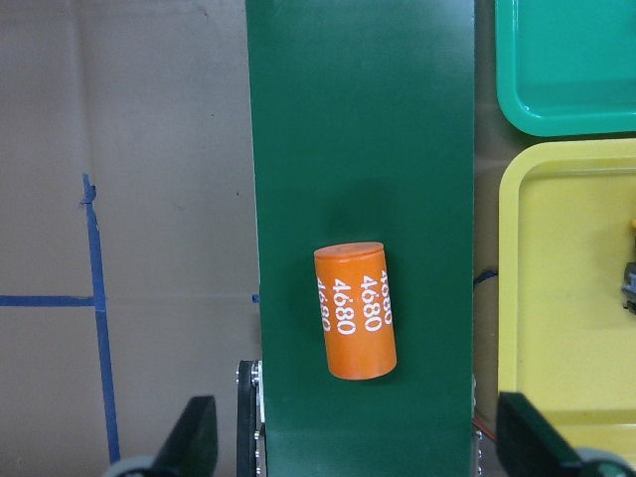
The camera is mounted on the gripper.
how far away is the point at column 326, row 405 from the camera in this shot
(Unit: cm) Approximately 33.2 cm.
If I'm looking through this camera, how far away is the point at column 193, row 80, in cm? Approximately 38.0 cm.
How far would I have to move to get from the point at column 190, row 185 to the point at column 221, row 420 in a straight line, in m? Approximately 0.215 m.
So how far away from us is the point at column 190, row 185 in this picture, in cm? Approximately 39.2 cm.
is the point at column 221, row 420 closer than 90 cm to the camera Yes.
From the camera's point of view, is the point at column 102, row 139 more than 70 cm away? No.
